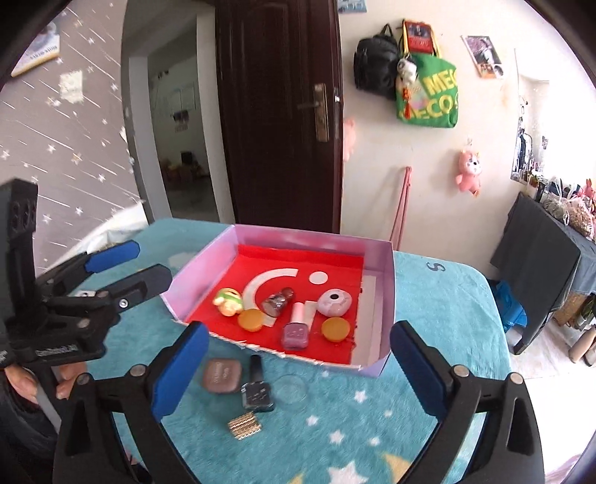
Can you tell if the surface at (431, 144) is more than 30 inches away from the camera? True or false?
true

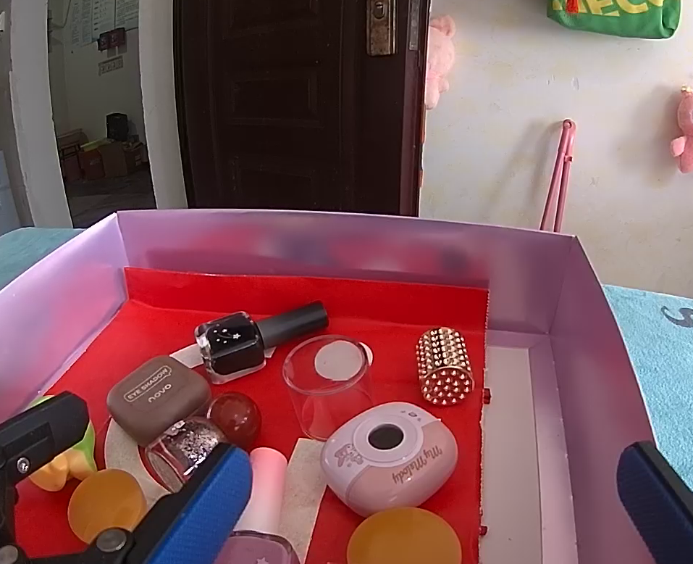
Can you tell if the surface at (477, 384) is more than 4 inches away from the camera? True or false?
true

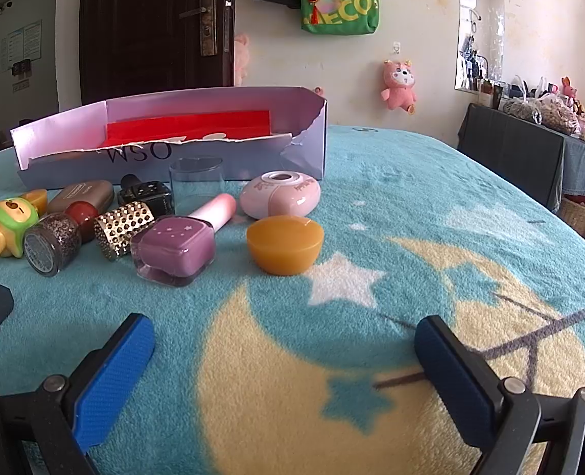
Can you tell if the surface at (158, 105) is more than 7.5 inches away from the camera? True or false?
true

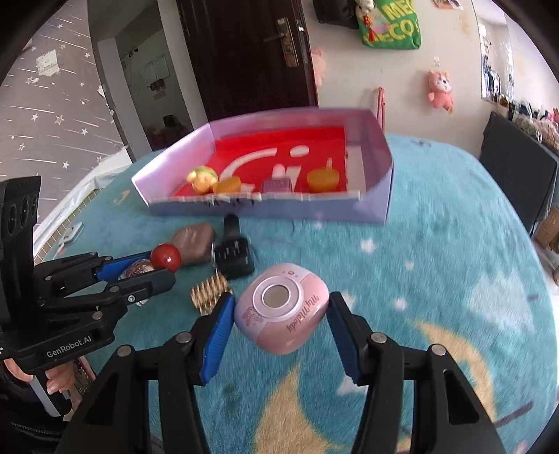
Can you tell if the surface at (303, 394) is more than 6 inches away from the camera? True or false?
false

